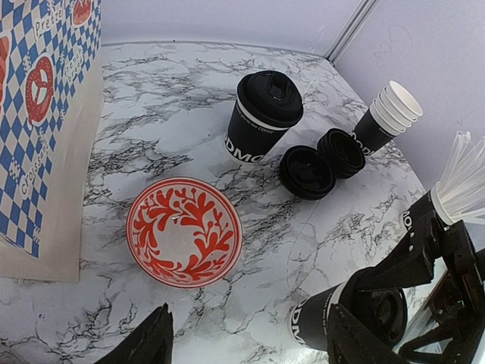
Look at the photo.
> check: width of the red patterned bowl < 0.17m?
yes
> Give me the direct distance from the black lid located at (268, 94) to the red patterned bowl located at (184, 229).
0.185m
